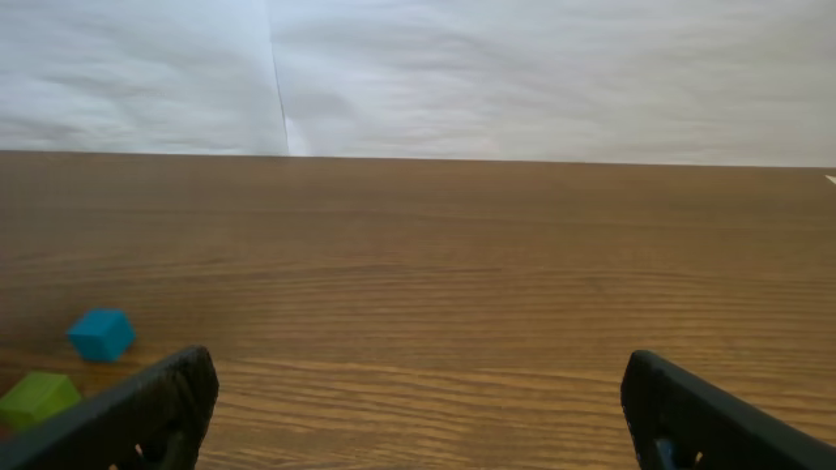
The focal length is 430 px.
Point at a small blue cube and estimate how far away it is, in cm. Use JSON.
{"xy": [99, 333], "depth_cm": 30.7}
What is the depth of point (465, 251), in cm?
43.8
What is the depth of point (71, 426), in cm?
6.7
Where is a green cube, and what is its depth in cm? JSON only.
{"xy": [42, 396], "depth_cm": 25.8}
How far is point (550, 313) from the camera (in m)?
0.360
